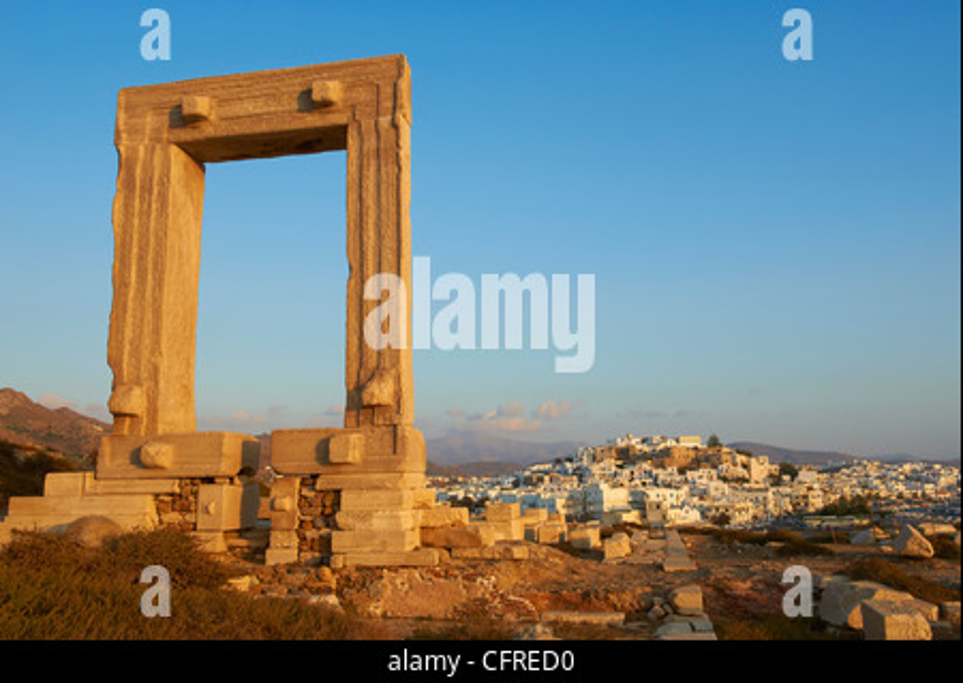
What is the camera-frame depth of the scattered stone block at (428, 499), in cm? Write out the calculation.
Edges: (413, 500), (438, 500)
Actual span parallel to the image plane ≈ 32.0 cm
Apparent span = 438 − 413 = 25 px
Focal length ≈ 750 px
Depth = focal length × actual span ÷ apparent span = 750 × 32.0 ÷ 25 = 960.0 cm
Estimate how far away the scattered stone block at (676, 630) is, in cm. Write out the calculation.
Edges: (655, 631), (692, 631)
Actual span parallel to the image plane ≈ 31.1 cm
Apparent span = 692 − 655 = 37 px
Depth = focal length × actual span ÷ apparent span = 750 × 31.1 ÷ 37 = 630.4 cm
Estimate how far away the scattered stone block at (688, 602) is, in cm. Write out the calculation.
Edges: (670, 600), (703, 600)
Actual span parallel to the image plane ≈ 34.1 cm
Apparent span = 703 − 670 = 33 px
Depth = focal length × actual span ÷ apparent span = 750 × 34.1 ÷ 33 = 775.0 cm
